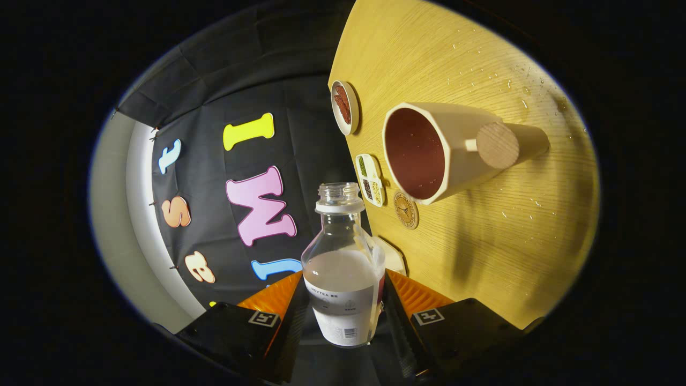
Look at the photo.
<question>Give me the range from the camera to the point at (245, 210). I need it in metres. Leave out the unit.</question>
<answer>0.716</answer>
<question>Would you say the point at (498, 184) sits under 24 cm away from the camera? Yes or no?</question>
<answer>yes</answer>
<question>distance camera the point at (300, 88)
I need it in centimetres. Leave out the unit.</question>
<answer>74.9</answer>
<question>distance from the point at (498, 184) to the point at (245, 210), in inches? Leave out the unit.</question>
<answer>34.1</answer>
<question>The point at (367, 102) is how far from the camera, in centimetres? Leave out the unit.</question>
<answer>38.8</answer>
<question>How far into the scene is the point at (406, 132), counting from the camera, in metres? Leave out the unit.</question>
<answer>0.147</answer>
